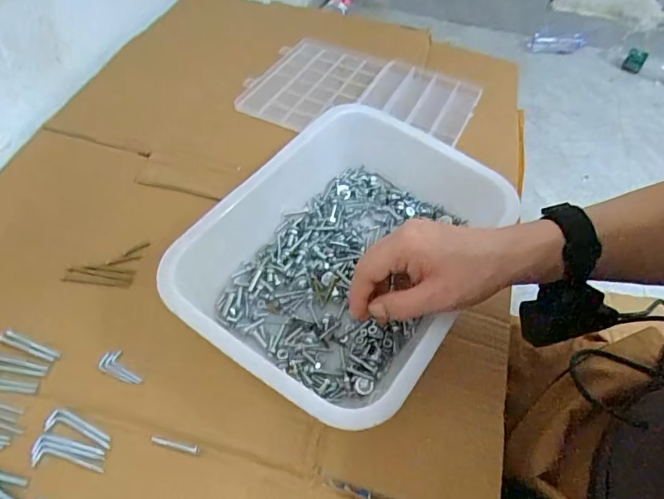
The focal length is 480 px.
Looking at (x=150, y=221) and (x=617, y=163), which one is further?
(x=617, y=163)

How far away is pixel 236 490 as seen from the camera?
35.1 centimetres

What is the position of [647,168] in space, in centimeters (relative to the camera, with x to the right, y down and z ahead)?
(91.8, -23.6, 139.4)

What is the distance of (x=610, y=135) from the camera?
57.02 inches

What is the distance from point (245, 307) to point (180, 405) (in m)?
0.095

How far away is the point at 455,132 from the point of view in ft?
1.964

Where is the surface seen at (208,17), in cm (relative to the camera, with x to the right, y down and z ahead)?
(-22.7, -42.5, 87.8)

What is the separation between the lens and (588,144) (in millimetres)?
1404

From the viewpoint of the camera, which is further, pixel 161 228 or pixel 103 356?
pixel 161 228

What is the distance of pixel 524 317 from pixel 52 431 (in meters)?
0.373

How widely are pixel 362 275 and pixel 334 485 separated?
0.513 feet

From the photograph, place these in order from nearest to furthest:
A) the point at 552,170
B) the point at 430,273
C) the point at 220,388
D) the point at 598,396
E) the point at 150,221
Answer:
the point at 430,273 → the point at 220,388 → the point at 598,396 → the point at 150,221 → the point at 552,170

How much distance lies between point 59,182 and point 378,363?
37.0 centimetres

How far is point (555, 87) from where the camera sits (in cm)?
158.4

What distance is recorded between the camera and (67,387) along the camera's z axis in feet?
1.249

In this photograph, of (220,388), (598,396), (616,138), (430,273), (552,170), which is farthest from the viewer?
(616,138)

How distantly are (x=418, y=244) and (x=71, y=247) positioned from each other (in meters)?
0.329

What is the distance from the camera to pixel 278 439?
37.3 centimetres

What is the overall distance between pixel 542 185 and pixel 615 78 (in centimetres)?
69.6

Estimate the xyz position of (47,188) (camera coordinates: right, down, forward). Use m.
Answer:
(-0.291, -0.062, 0.488)

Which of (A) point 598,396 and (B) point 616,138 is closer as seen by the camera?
(A) point 598,396

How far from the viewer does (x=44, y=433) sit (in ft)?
1.172

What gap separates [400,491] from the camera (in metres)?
0.358
